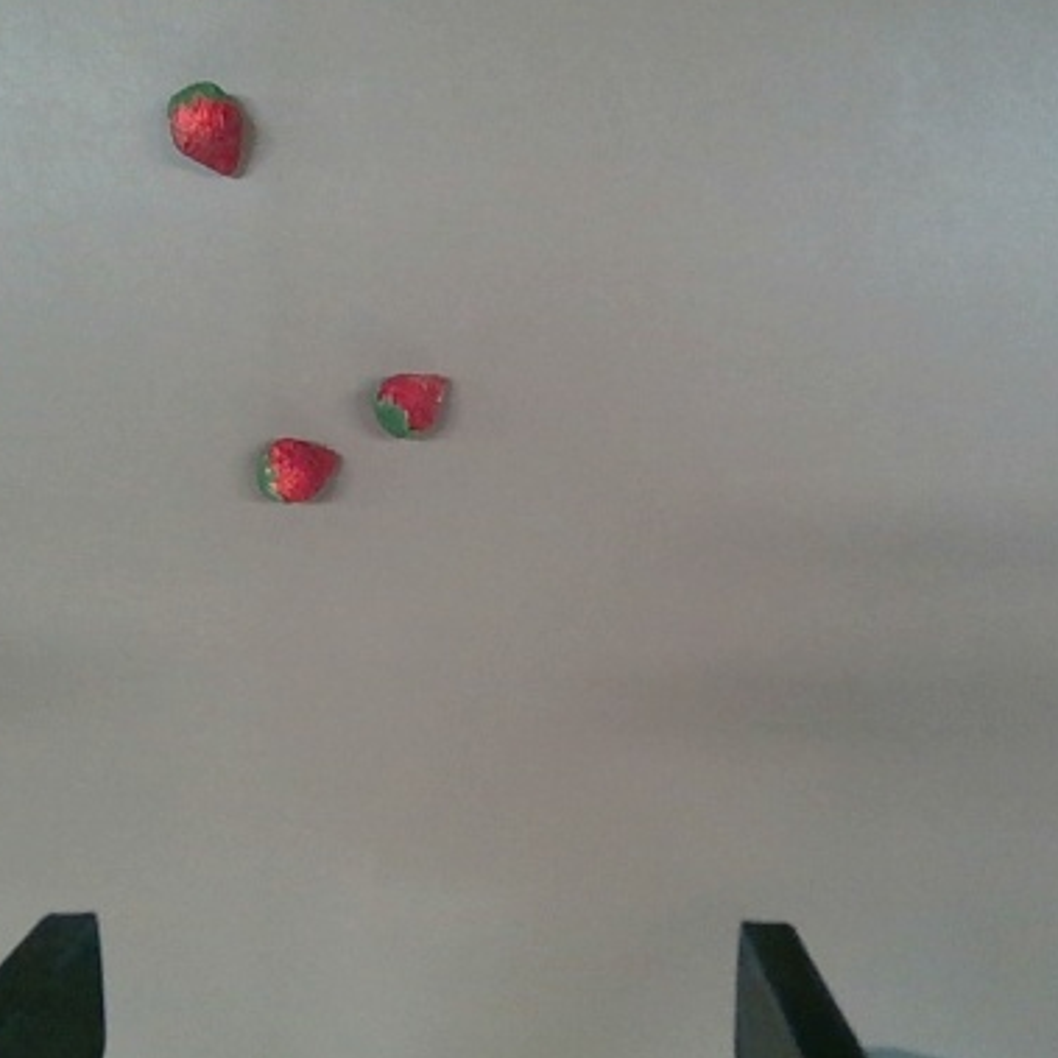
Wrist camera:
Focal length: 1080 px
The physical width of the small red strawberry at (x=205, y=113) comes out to 32 mm.
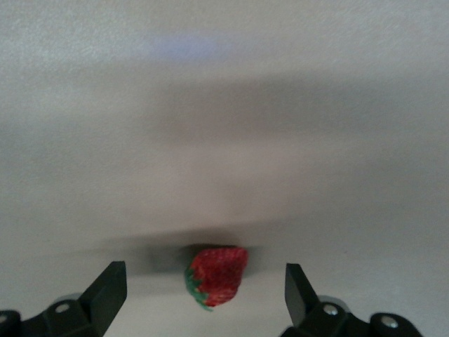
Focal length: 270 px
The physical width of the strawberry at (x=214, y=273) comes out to 30 mm.
